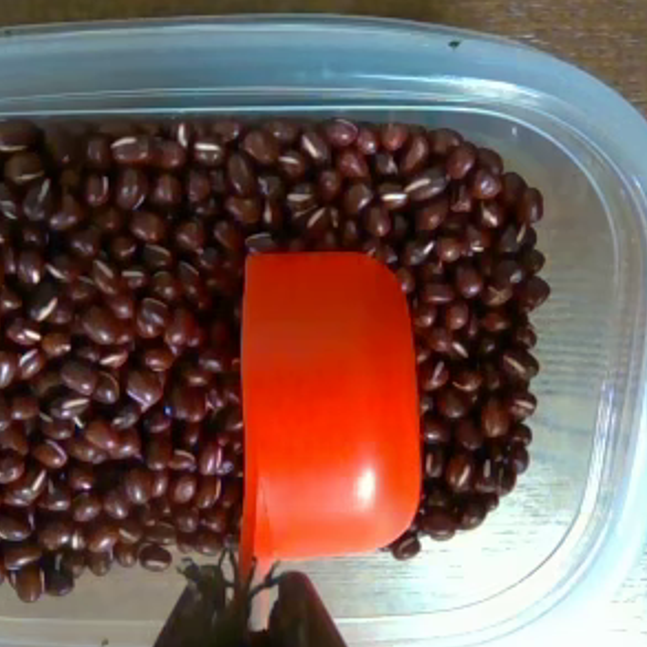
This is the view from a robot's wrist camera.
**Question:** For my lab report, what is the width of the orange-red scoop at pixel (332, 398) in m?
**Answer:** 0.029 m, roughly.

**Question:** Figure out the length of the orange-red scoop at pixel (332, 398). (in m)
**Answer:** Estimated 0.051 m.

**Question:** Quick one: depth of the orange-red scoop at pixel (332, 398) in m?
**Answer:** Looks like 0.113 m.

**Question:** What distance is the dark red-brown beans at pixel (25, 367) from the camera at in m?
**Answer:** About 0.133 m.

